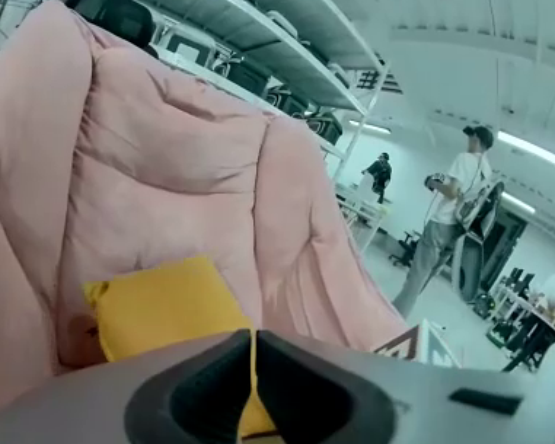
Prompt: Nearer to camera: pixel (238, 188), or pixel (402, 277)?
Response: Pretty sure it's pixel (238, 188).

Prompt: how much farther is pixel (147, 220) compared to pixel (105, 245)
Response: Close to 6.1cm.

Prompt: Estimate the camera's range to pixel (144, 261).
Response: Approximately 31.7cm.

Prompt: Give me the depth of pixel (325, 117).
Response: It's 172.7cm away.

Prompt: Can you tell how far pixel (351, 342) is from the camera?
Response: Pixel (351, 342) sits about 32.7cm away.

